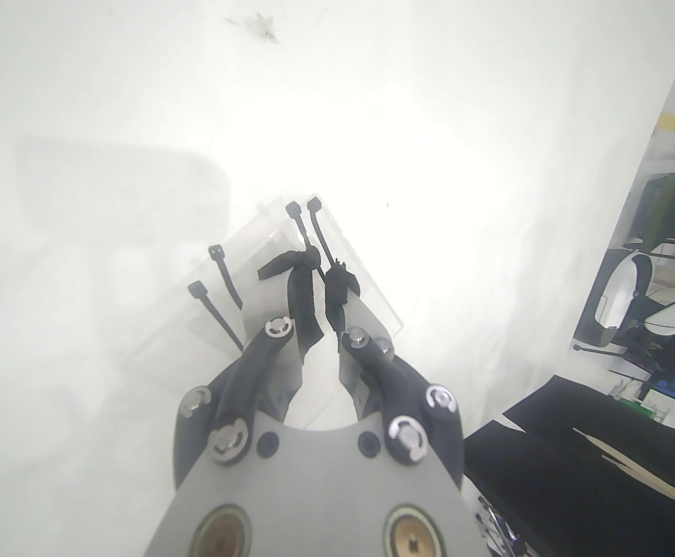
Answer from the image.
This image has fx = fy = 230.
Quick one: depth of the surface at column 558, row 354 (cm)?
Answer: ~39.6 cm
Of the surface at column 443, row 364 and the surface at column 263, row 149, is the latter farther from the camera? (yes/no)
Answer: No
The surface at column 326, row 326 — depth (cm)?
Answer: ~17.0 cm
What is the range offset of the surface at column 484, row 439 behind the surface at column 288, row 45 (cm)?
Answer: ~44.3 cm
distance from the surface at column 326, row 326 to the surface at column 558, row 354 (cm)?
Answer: ~46.2 cm
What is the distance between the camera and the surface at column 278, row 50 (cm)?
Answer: ~10.9 cm
